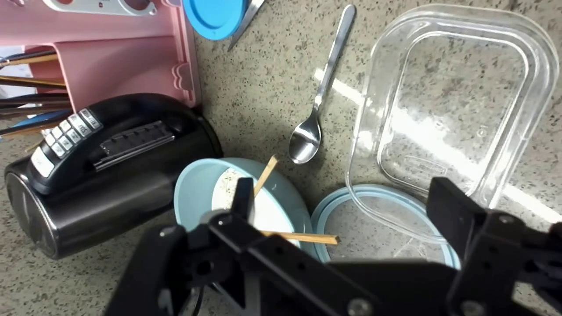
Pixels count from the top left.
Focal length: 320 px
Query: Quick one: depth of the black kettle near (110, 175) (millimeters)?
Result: Depth: 396 millimeters.
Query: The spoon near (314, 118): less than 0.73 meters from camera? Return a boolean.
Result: True
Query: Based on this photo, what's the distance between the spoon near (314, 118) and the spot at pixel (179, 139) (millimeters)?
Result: Best guess: 203 millimeters.
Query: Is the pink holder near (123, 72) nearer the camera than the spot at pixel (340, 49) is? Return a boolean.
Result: False
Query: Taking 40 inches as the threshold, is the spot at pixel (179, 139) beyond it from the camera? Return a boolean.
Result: False
